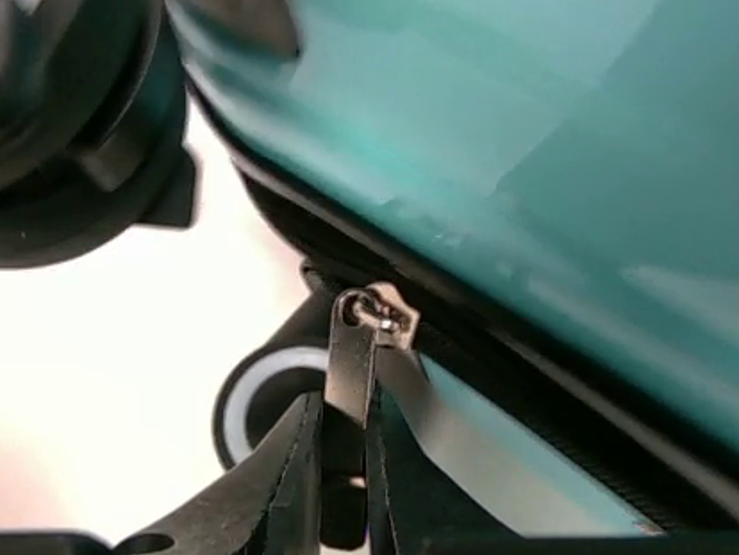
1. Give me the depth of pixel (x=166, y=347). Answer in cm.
Close to 28.3 centimeters.
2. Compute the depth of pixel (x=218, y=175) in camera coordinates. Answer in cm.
Maybe 32.7 centimeters.
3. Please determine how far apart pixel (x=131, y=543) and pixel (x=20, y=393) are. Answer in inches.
Close to 9.6 inches.
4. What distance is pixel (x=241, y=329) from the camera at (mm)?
The camera is 280 millimeters from pixel (x=241, y=329).
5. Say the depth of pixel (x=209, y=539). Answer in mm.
I'd estimate 73 millimeters.
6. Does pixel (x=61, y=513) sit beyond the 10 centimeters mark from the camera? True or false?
True
